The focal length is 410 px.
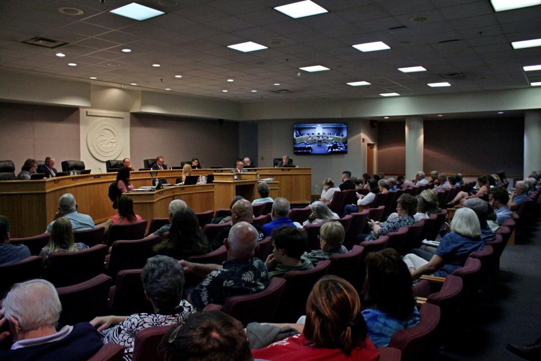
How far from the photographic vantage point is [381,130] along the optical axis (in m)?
18.8

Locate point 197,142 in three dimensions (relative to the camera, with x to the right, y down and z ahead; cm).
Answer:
(-291, -150, 1628)

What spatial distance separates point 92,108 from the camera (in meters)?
12.4

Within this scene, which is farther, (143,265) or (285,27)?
(285,27)

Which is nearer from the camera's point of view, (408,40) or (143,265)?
(143,265)

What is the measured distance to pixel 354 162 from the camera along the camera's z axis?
16.2 m

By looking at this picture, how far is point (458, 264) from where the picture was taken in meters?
3.77

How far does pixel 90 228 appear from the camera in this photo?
15.5ft

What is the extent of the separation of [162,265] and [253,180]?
8.01 m

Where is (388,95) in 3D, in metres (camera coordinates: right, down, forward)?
(4.21, -3.03, 14.55)

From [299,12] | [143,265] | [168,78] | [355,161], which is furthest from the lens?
[355,161]

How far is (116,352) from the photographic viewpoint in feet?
4.98

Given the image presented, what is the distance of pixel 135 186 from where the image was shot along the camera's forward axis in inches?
428

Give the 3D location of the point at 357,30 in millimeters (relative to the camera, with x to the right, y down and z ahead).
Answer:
(1453, -2497, 6805)

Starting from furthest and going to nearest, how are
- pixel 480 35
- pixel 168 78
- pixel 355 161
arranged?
pixel 355 161 > pixel 168 78 > pixel 480 35

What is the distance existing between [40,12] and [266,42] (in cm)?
361

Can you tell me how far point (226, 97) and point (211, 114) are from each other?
44.1 inches

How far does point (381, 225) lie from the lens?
5484 mm

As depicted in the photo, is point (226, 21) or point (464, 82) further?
point (464, 82)

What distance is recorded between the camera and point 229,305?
87.0 inches

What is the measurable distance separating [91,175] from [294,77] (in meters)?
5.70

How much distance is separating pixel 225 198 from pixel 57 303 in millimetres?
7605

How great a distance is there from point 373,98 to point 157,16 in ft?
35.0
